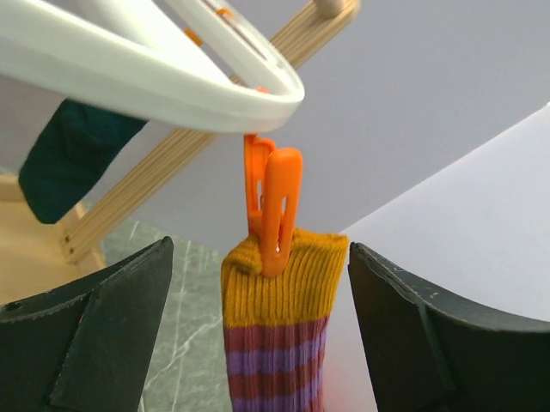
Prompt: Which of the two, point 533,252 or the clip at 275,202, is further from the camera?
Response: Point 533,252 is the more distant one.

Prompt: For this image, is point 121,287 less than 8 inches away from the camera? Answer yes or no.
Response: yes

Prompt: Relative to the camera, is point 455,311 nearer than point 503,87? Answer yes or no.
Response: yes

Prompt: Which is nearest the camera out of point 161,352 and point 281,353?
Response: Point 281,353 is nearer.

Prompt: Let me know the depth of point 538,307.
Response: Around 26.8 inches.

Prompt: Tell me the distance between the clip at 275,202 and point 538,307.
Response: They're about 31.6 inches apart.

